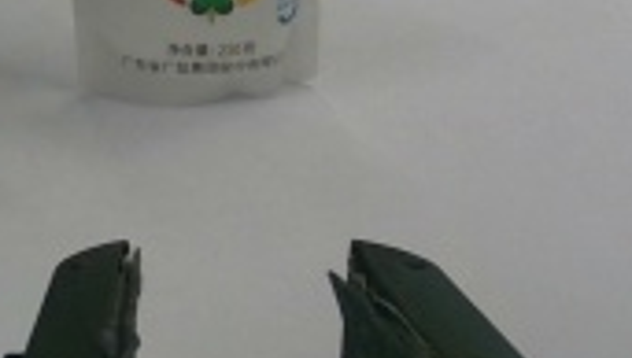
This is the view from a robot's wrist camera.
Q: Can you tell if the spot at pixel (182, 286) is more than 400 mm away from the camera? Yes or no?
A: No.
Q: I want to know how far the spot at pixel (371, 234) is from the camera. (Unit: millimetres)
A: Around 289 mm.
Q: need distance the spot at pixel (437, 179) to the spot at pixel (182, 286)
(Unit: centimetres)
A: Straight line: 11.2 cm.
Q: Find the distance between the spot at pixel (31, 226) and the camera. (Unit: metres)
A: Close to 0.273 m.
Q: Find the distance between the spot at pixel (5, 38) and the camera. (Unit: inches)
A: I'd estimate 15.1 in.
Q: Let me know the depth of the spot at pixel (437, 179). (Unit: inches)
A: Around 12.5 in.
